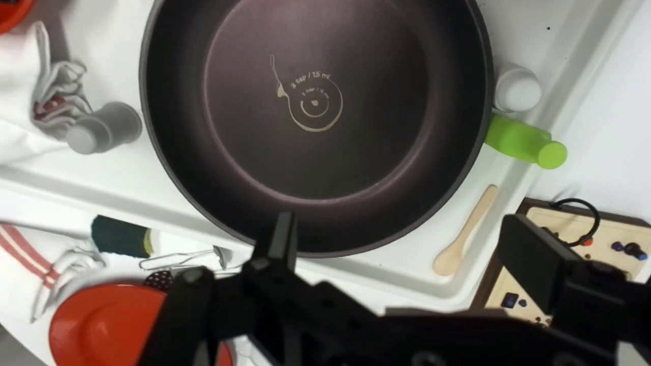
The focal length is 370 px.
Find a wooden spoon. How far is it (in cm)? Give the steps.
Pixel: (464, 236)
Edges: (438, 275), (498, 191)
Apparent span = sqrt((498 - 438)^2 + (275 - 191)^2) = 103 px
True span: about 12.6 cm
Distance = focal length * true span / apparent span = 370 * 12.6 / 103 = 45.3 cm
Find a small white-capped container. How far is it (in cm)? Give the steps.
Pixel: (518, 92)
Edges: (515, 112), (522, 66)
Apparent span = sqrt((522 - 515)^2 + (112 - 66)^2) = 47 px
True span: about 3.8 cm
Distance = focal length * true span / apparent span = 370 * 3.8 / 47 = 29.9 cm
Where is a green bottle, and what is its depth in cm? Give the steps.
Pixel: (522, 142)
Edges: (488, 128), (566, 159)
Apparent span = sqrt((566 - 488)^2 + (159 - 128)^2) = 84 px
True span: about 7.3 cm
Distance = focal length * true span / apparent span = 370 * 7.3 / 84 = 32.2 cm
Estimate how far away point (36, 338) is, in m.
0.553
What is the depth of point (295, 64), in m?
0.370
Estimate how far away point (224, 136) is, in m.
0.403
